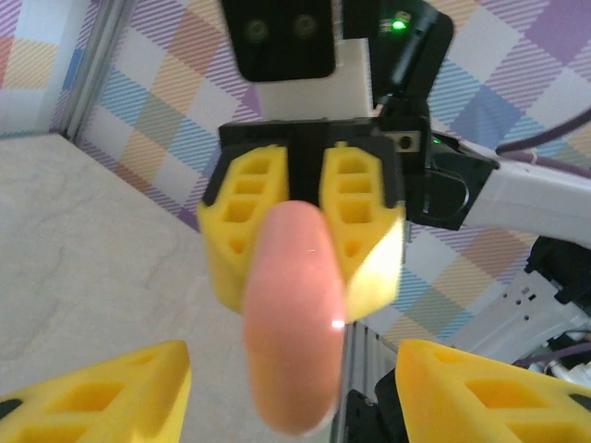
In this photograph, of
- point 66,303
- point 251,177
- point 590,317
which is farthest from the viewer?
point 66,303

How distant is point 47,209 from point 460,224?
22.42 inches

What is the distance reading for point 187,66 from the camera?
0.71m

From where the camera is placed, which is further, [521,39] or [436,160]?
[521,39]

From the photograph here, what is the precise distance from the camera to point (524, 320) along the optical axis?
0.38 metres

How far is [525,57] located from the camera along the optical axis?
590 mm

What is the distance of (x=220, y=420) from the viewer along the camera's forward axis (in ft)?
1.41

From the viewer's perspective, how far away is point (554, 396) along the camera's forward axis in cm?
6.2

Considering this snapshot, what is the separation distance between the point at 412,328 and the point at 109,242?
622 millimetres

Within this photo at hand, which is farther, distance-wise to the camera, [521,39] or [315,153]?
[521,39]

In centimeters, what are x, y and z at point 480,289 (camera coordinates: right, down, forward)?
(38.5, 13.5, 72.9)

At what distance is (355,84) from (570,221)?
0.830ft

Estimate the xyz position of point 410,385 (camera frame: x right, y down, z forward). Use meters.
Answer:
(0.028, 0.038, 0.084)

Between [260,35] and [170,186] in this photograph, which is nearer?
[260,35]

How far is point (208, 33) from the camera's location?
0.69m

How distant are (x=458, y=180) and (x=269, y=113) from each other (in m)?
0.14

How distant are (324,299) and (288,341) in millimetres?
11

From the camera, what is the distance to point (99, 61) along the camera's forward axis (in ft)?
2.34

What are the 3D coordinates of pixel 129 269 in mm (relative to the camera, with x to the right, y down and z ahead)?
(-241, 71, 543)

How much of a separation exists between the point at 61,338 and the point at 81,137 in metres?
0.55

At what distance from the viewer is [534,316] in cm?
37.7

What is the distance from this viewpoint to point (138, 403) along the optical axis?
0.06m

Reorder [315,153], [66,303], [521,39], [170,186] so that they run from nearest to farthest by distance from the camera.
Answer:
[315,153], [66,303], [521,39], [170,186]
